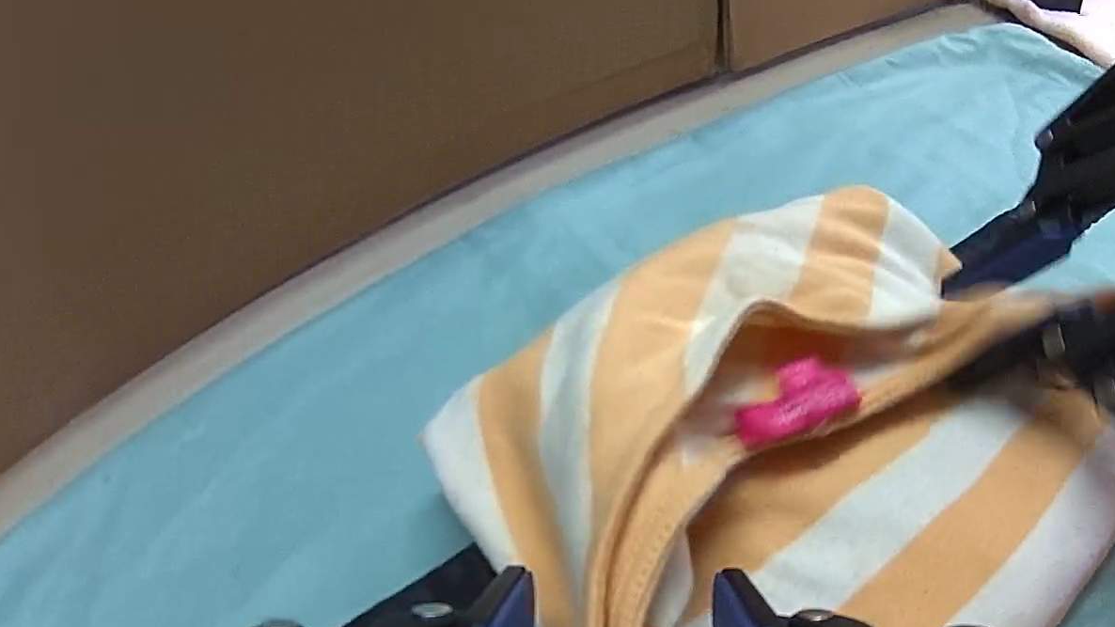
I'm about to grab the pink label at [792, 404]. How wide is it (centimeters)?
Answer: around 2.0 cm
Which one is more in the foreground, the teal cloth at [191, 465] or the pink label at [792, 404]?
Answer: the pink label
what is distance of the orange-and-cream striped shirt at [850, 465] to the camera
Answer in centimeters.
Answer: around 20.4 cm
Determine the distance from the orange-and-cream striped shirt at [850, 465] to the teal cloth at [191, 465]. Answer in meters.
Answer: around 0.266 m
